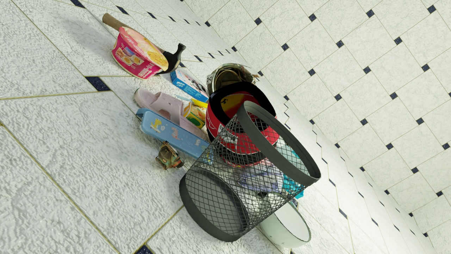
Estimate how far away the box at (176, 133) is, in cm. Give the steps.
Opposite edges: (136, 113), (204, 151)
True size ≈ 19.3 cm
Size in pixels = sqrt((204 - 136)^2 + (151 - 113)^2) = 78 px
Focal length ≈ 320 px
Distance = focal length * true size / size in pixels = 320 * 19.3 / 78 = 79.2 cm
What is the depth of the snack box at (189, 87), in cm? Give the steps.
Opposite edges: (172, 71), (207, 101)
True size ≈ 17.0 cm
Size in pixels = sqrt((207 - 172)^2 + (101 - 71)^2) = 46 px
Distance = focal length * true size / size in pixels = 320 * 17.0 / 46 = 118.3 cm
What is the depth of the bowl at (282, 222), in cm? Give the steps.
Opposite edges: (276, 210), (302, 245)
True size ≈ 11.2 cm
Size in pixels = sqrt((302 - 276)^2 + (245 - 210)^2) = 44 px
Distance = focal length * true size / size in pixels = 320 * 11.2 / 44 = 81.5 cm
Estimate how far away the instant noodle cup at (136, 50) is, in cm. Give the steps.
Opposite edges: (119, 28), (167, 69)
True size ≈ 19.5 cm
Size in pixels = sqrt((167 - 119)^2 + (69 - 28)^2) = 63 px
Distance = focal length * true size / size in pixels = 320 * 19.5 / 63 = 99.0 cm
